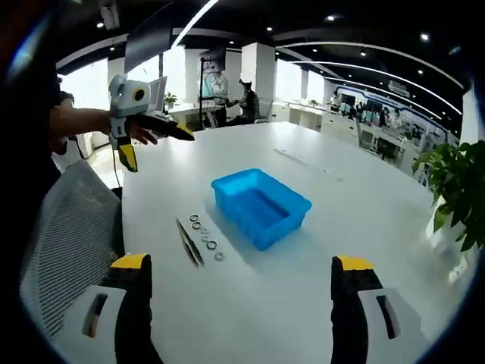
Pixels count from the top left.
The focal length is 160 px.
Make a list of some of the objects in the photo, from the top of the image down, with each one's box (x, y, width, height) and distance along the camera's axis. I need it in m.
green potted plant: [164, 92, 13, 17]; 2.623 m
gray mesh chair: [255, 99, 18, 25]; 2.365 m
gray mesh chair: [360, 130, 14, 19]; 2.339 m
white power strip: [274, 148, 69, 33]; 0.487 m
blue plastic bin: [211, 169, 100, 81]; 0.328 m
metal tweezers: [176, 218, 29, 49]; 0.239 m
metal ring: [206, 240, 11, 10]; 0.250 m

